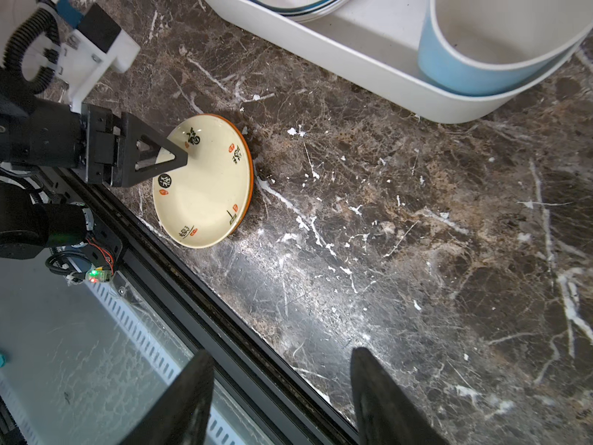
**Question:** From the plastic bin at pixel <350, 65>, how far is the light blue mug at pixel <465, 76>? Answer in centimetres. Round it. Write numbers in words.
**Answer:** nine centimetres

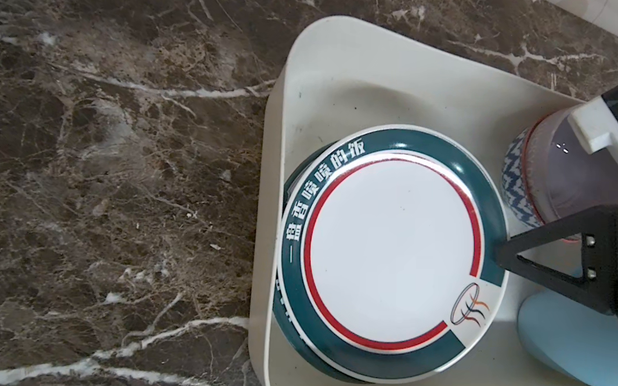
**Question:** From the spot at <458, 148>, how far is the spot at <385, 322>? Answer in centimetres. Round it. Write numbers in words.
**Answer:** fourteen centimetres

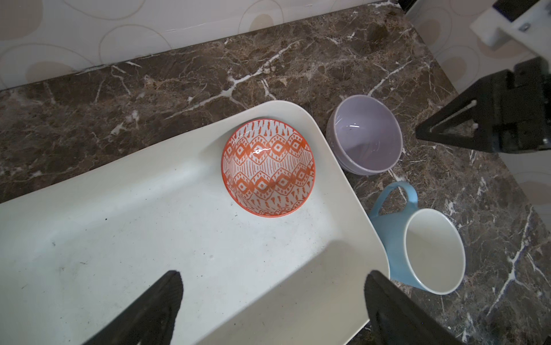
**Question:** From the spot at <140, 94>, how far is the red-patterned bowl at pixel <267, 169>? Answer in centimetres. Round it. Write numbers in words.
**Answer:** twenty-one centimetres

